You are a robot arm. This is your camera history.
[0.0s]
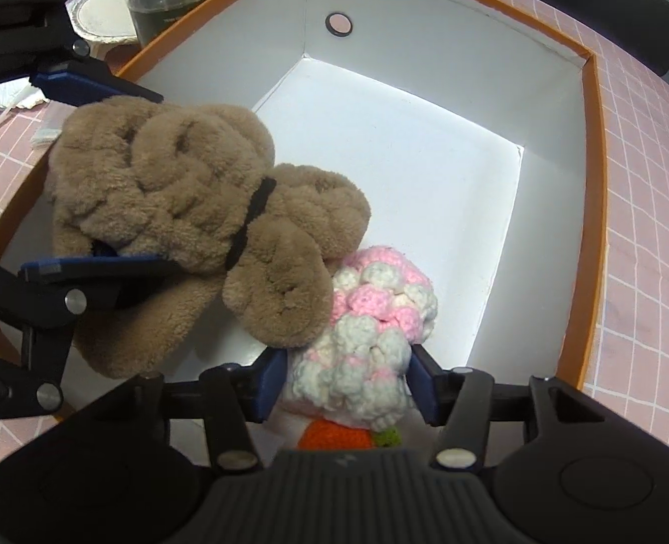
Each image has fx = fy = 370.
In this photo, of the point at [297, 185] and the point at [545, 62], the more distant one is the point at [545, 62].
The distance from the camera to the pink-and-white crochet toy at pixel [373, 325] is 12.5cm.
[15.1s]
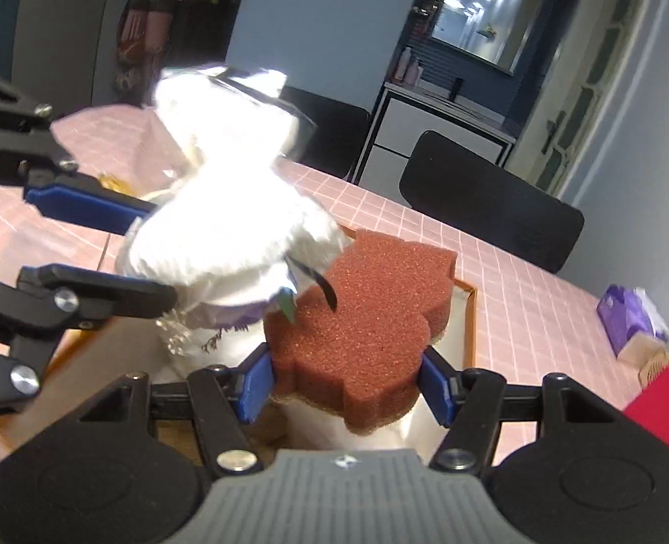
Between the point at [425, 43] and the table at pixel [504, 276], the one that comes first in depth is the table at pixel [504, 276].
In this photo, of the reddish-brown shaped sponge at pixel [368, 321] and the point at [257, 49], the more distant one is the point at [257, 49].
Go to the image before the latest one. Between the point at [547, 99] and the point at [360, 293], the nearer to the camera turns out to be the point at [360, 293].
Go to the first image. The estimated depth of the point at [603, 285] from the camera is 24.3cm.
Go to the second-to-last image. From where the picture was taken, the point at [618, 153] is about 29.9cm away.
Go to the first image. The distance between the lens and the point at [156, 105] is 11.6cm.
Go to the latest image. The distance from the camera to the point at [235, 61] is 189.7cm.
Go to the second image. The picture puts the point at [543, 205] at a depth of 70.2cm.
